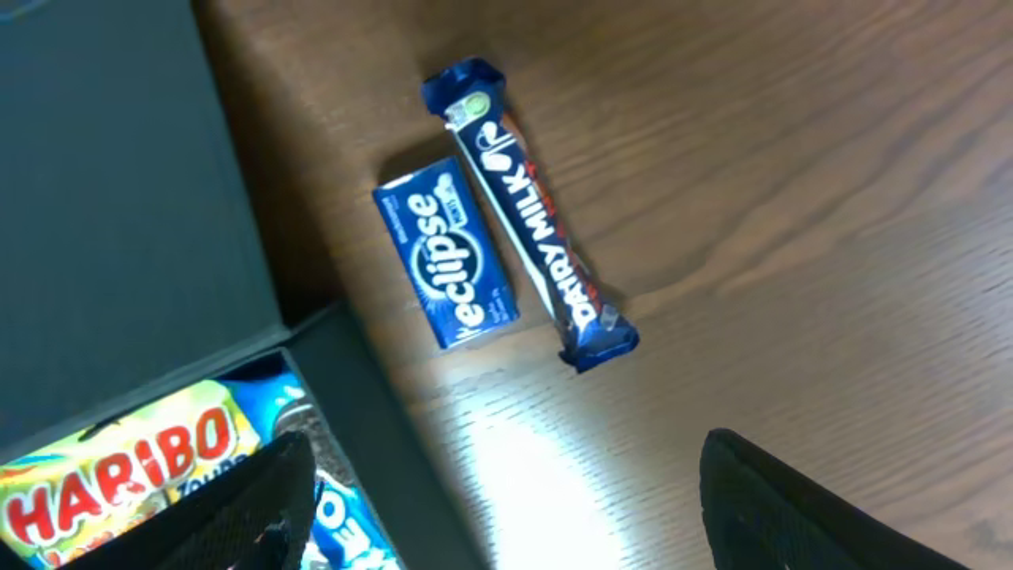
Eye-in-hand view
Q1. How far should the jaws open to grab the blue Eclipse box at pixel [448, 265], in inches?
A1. roughly 1.5 inches

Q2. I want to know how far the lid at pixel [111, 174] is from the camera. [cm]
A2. roughly 19.0 centimeters

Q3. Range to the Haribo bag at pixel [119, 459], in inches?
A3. roughly 9.2 inches

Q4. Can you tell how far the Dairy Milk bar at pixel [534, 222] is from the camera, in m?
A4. roughly 0.215 meters

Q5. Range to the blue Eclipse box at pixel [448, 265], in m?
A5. roughly 0.223 meters

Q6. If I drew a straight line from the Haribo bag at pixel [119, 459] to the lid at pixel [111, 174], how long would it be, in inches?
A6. roughly 5.2 inches

